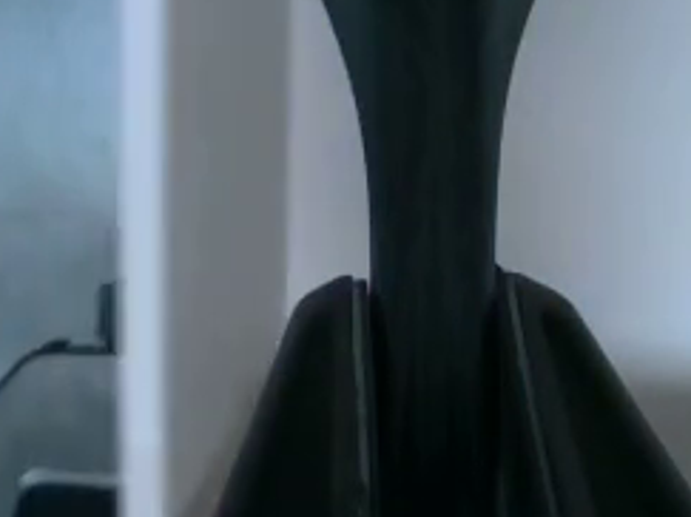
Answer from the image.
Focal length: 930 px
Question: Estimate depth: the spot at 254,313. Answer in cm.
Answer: 43.6 centimeters

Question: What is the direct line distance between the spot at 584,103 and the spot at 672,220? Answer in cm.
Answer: 7.1 centimeters

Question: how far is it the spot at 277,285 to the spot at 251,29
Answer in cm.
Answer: 12.2 centimeters

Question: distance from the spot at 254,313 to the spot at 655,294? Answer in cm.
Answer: 19.1 centimeters

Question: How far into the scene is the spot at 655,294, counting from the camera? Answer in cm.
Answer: 44.0 centimeters

